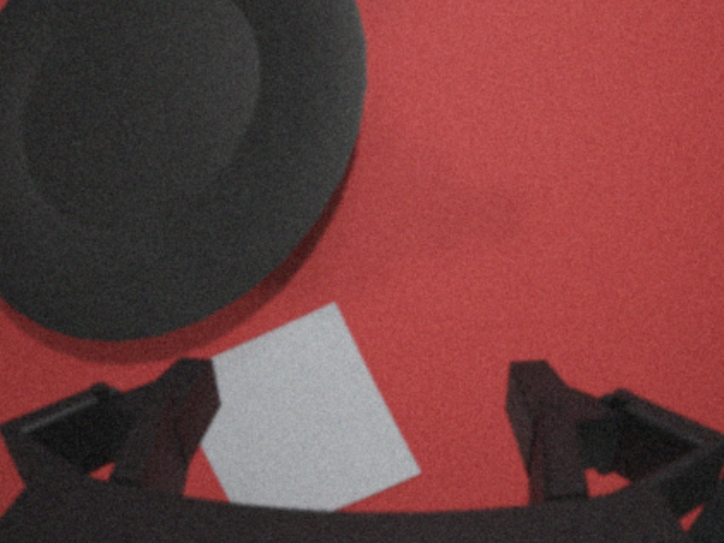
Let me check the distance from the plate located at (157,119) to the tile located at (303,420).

About 16.1 centimetres.

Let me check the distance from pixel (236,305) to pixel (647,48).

About 25.7 centimetres.

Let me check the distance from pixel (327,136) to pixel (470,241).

About 8.0 centimetres.

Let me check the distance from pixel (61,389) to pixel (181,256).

About 10.2 centimetres.

